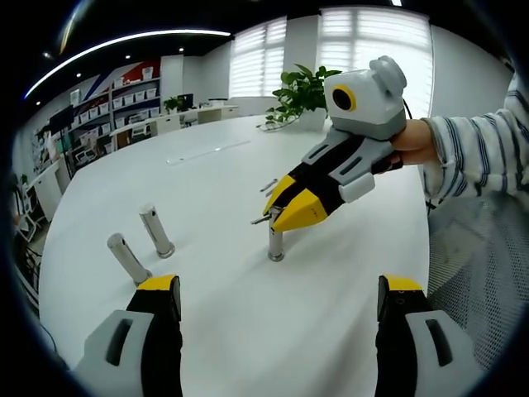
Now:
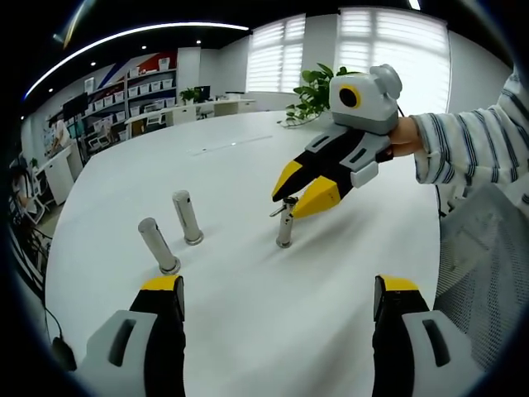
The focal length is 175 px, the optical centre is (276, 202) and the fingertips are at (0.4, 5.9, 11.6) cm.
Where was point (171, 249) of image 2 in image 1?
[143, 263]
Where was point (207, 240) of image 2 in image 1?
[179, 252]
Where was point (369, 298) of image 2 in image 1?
[369, 304]
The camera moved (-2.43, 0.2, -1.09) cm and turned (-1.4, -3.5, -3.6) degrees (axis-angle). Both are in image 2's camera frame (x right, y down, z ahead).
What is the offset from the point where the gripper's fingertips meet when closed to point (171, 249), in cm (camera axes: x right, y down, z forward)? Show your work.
Same point in image 1: (143, 263)
Lens distortion: too large to triangulate
Depth by eye ≈ 18.0 cm
Right of the camera ≈ -12.7 cm
Down from the camera ≈ 5.8 cm
From the fingertips = (right, down, depth) − fingertips = (-12.7, 5.8, 18.0) − (0.4, 5.9, 11.6) = (-13.1, -0.1, 6.4) cm
Between the fingers? no
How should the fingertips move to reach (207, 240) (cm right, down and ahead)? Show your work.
Same point in image 1: (179, 252)
Lens distortion: too large to triangulate
Depth by eye ≈ 20.0 cm
Right of the camera ≈ -8.5 cm
Down from the camera ≈ 4.7 cm
From the fingertips = (right, down, depth) − fingertips = (-8.5, 4.7, 20.0) − (0.4, 5.9, 11.6) = (-8.9, -1.2, 8.4) cm
Between the fingers? no
